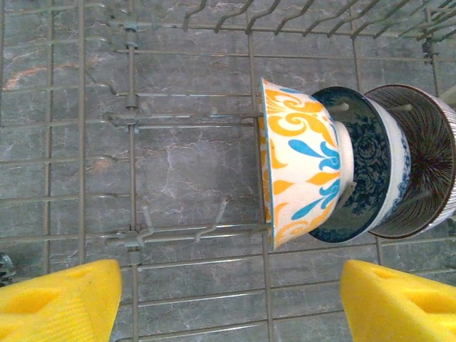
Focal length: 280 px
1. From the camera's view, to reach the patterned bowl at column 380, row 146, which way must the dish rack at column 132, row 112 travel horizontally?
right
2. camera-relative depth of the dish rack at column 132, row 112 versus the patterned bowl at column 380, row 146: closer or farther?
farther
